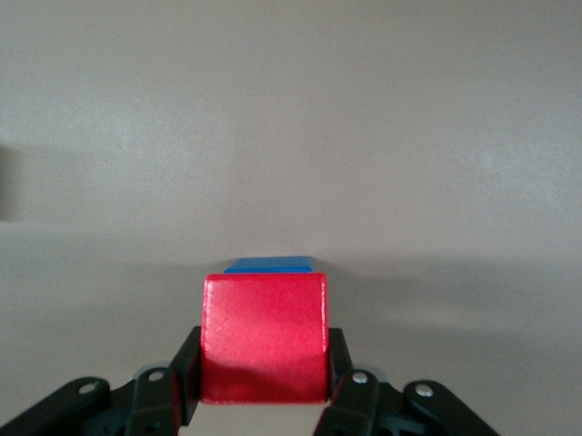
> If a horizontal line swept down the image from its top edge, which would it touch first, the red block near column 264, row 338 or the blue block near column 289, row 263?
the blue block
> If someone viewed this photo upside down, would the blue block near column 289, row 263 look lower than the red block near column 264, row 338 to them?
yes
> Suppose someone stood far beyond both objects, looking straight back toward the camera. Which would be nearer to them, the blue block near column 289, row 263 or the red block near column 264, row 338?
the blue block
